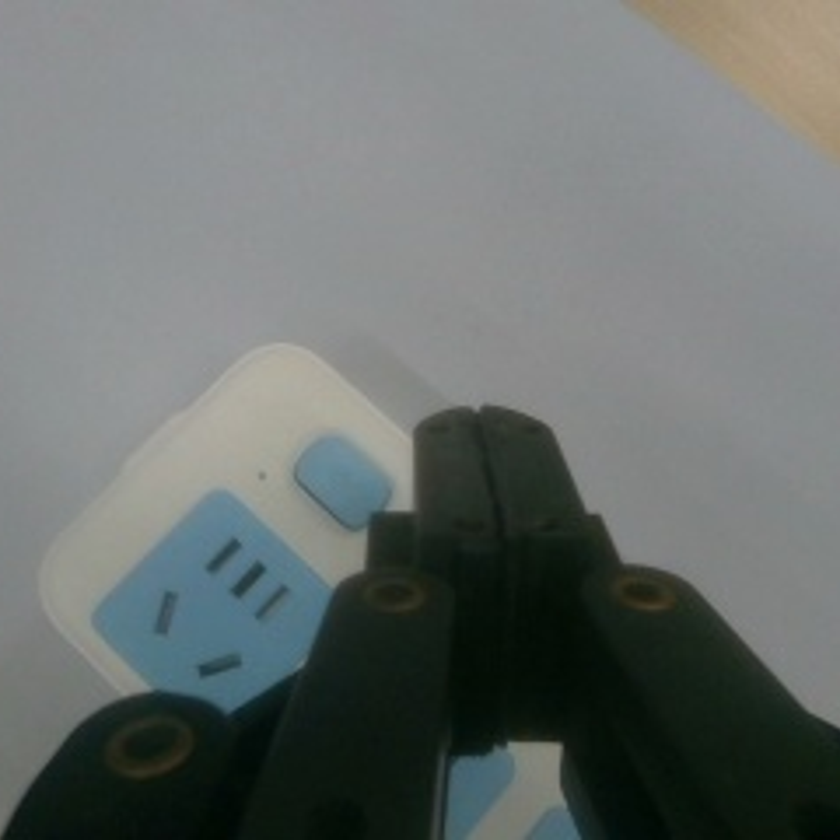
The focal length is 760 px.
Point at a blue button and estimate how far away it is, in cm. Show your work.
Position in the image: (344, 477)
Endpoints: (318, 504), (365, 456)
Size in the image = √((365 - 318)² + (504 - 456)²) = 67 px
Actual size ≈ 1.3 cm
Depth = focal length × actual size / size in the image = 760 × 1.3 / 67 = 14.7 cm
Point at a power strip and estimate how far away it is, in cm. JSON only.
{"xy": [194, 579], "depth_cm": 14.1}
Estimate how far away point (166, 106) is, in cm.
19.6
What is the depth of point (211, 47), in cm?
20.1
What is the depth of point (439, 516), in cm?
8.5
